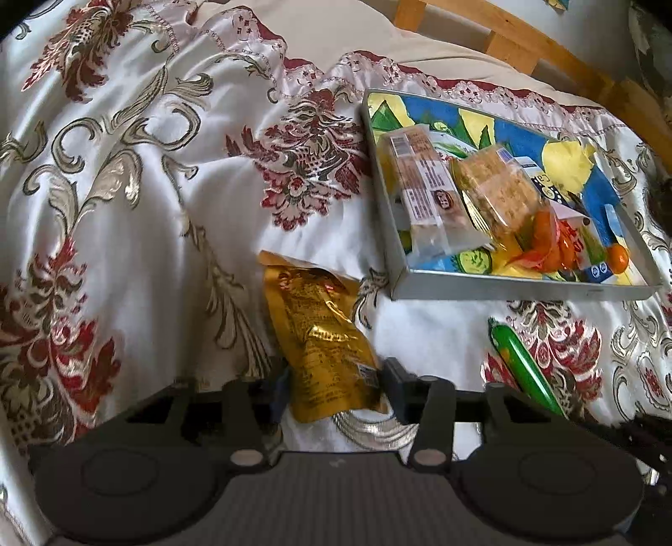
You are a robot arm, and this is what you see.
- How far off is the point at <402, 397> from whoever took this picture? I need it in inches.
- 4.2 inches
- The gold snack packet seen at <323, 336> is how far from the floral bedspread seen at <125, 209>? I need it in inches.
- 5.0 inches
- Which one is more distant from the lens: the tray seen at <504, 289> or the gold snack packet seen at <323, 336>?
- The tray
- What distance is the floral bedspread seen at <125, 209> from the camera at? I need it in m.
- 0.136 meters
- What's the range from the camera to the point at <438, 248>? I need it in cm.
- 18.1 centimeters
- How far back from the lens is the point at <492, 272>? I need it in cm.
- 21.7 centimeters
